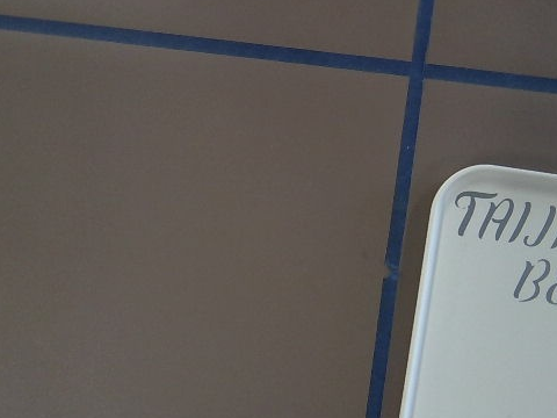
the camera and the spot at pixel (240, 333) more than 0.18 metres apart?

Yes.

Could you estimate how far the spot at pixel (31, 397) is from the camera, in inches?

14.9

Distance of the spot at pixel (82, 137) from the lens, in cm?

37.6

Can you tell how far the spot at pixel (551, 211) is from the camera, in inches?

14.0

